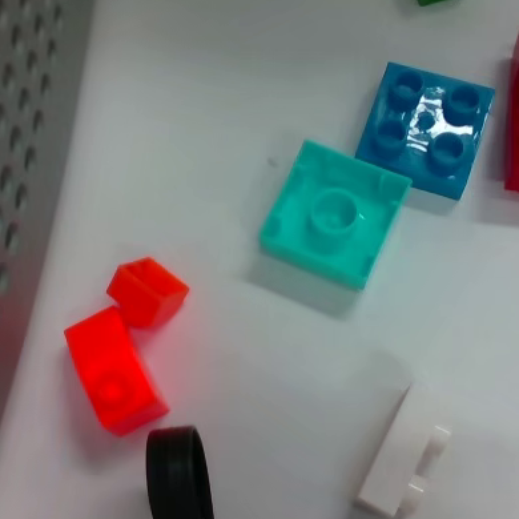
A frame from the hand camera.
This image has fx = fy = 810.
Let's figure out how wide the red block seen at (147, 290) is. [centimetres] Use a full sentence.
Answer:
The span of the red block seen at (147, 290) from edge to edge is 1.9 centimetres.
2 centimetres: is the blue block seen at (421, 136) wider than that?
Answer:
yes
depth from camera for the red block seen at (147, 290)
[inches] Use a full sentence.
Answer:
The red block seen at (147, 290) lies at roughly 8.4 inches from the camera.
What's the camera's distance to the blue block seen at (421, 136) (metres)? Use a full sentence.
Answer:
The blue block seen at (421, 136) appears at a camera distance of 0.225 metres.
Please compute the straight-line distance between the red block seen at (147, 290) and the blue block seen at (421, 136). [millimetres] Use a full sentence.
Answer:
The segment joining the red block seen at (147, 290) and the blue block seen at (421, 136) has a length of 87 millimetres.
